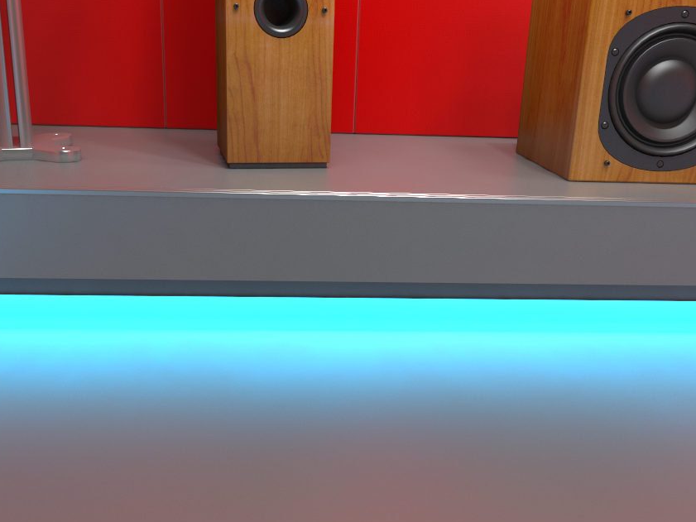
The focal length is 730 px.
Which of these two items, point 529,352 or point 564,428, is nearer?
point 564,428

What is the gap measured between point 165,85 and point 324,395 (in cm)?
114

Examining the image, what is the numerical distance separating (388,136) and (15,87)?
93cm

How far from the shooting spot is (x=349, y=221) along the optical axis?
4.05ft

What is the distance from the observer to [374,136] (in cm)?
194

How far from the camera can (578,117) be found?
54.8 inches

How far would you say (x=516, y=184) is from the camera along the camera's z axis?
1.38 metres

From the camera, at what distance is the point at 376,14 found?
189 cm

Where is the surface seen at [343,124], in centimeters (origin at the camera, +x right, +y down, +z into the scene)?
(-1, -37, 197)

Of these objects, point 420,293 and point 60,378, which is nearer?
point 60,378

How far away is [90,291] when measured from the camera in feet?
4.74

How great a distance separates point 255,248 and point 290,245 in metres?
0.06

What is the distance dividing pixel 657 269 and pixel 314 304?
63 cm

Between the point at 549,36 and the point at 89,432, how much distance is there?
119cm

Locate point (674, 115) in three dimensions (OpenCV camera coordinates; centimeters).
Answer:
(62, -28, 141)

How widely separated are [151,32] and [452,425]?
1.34 metres

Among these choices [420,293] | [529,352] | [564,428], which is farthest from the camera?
[420,293]

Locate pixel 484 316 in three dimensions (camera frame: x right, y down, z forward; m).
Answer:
(0.26, 0.11, 1.41)

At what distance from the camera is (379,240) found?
1249 millimetres

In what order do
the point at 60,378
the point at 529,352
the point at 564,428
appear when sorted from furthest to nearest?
the point at 529,352 → the point at 60,378 → the point at 564,428

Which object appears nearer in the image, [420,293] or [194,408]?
[194,408]

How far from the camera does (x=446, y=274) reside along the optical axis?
4.19 feet

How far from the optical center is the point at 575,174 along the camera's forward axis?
1.42m
